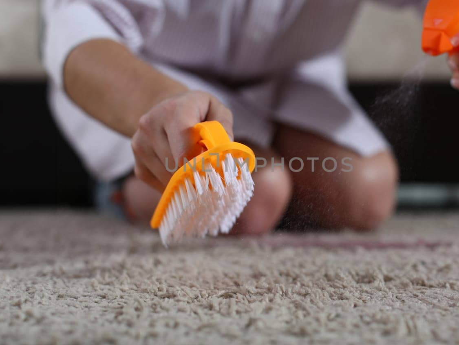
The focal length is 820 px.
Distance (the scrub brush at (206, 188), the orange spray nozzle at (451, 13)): 27.0 cm
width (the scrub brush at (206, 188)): 6.1 cm
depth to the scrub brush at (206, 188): 64.8 cm
